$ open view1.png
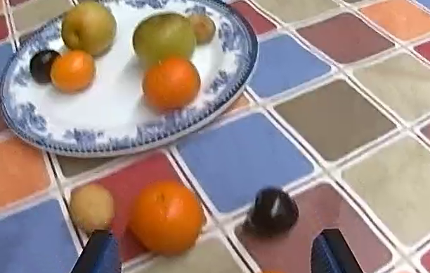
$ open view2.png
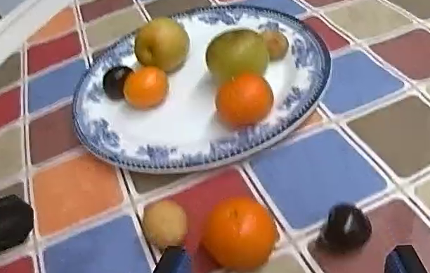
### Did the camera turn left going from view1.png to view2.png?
Yes

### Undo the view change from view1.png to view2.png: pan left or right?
Right

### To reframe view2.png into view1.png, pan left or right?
Right

